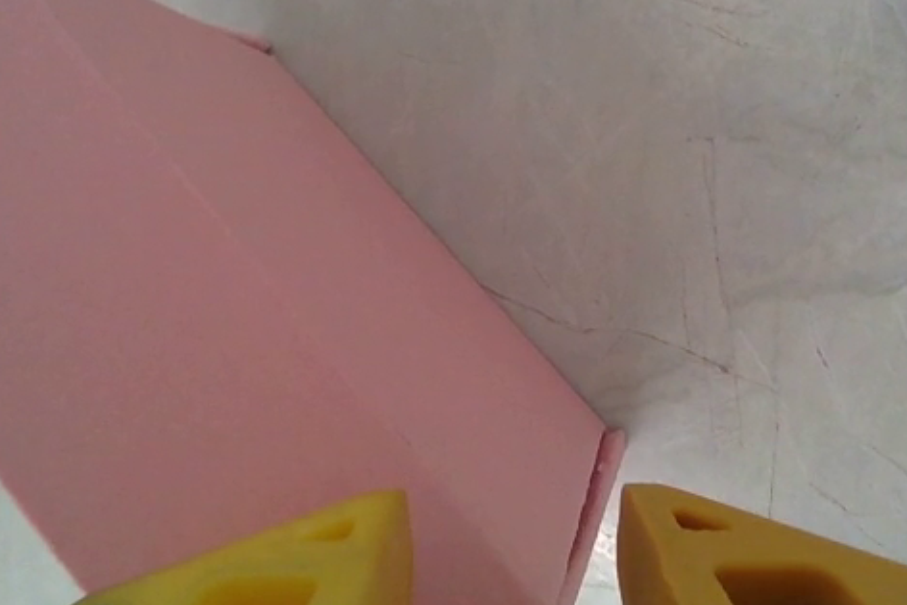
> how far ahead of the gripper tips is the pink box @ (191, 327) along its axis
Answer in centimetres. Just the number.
2.5
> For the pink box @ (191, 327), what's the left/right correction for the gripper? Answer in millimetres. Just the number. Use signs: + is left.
47
